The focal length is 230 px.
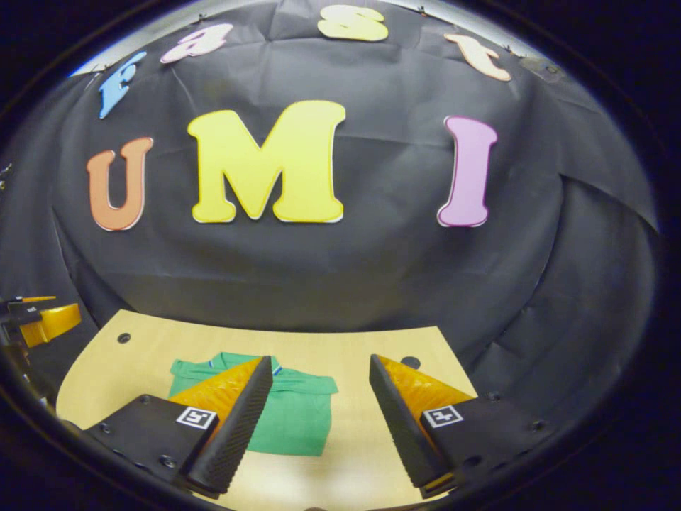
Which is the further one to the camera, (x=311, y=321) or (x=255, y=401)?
(x=311, y=321)

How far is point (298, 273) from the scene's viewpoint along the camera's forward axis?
528mm

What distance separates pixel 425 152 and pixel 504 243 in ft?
1.248

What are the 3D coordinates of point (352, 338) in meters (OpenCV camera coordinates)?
(0.040, 0.268, 0.612)

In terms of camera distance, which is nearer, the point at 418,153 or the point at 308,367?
the point at 418,153

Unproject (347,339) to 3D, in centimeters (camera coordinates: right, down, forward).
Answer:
(2.5, 26.9, 60.4)

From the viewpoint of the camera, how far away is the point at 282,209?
0.464 meters

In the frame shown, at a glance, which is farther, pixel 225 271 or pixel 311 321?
pixel 311 321

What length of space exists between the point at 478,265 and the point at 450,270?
0.097 metres

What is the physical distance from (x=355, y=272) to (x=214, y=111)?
1.835ft

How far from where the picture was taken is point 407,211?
0.486 m

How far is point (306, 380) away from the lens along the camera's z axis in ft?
1.462

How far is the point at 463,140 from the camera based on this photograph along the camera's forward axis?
0.416 m

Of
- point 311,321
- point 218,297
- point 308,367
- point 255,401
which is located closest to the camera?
point 255,401

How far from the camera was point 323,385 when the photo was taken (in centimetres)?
43.7

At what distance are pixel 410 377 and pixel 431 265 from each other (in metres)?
0.496

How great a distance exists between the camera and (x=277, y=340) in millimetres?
574

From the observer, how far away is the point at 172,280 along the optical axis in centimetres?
49.4

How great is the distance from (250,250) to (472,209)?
1.803ft

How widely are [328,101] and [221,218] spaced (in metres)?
0.381

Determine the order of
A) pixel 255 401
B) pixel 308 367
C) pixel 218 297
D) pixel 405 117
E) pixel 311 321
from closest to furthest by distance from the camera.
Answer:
pixel 255 401 < pixel 405 117 < pixel 308 367 < pixel 218 297 < pixel 311 321

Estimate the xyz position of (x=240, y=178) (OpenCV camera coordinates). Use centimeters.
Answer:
(-20.9, -19.0, 42.7)

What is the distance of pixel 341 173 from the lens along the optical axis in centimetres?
44.7
